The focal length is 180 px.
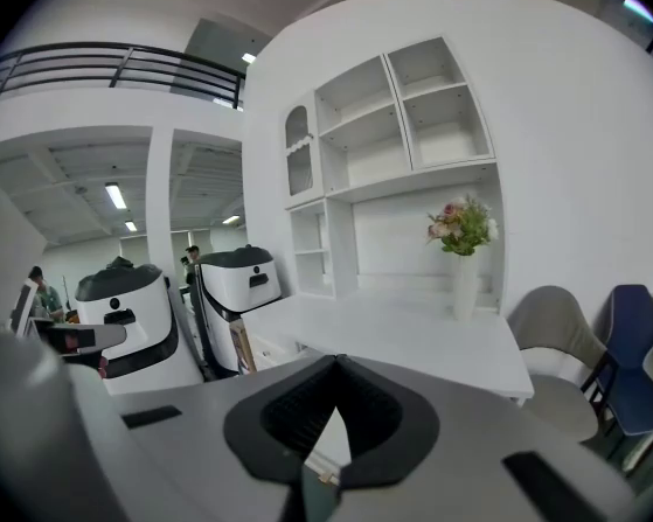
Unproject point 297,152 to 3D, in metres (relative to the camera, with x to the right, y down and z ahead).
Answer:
(-0.162, -0.590, 0.882)

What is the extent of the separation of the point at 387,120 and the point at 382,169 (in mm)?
253

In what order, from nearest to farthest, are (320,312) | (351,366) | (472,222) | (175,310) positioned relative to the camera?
(351,366) < (472,222) < (320,312) < (175,310)

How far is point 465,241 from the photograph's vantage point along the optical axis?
1.357 feet

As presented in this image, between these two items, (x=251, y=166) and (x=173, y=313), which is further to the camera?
(x=251, y=166)

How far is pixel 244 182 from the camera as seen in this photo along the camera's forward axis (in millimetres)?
1775

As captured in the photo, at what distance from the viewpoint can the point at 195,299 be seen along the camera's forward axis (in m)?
1.162

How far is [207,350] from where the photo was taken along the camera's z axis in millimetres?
1201

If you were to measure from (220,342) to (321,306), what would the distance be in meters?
0.841

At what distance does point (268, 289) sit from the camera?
1281mm

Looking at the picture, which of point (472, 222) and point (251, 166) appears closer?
point (472, 222)

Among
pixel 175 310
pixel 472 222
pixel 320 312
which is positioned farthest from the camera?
pixel 175 310

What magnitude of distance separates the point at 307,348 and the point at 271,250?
1.199 metres

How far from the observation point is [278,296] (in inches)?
53.76

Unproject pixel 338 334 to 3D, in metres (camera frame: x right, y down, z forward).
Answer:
(0.035, 0.225, 0.511)

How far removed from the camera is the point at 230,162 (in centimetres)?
247.6

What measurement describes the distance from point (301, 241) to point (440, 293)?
2.655ft

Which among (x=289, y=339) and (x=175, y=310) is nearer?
(x=289, y=339)

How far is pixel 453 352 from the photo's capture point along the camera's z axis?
0.328 m

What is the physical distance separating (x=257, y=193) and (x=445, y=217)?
165.3 centimetres

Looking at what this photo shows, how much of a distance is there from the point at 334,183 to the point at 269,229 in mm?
895

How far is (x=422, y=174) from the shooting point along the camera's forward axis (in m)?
0.561

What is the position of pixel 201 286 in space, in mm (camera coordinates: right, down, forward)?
(-871, 167, 1089)
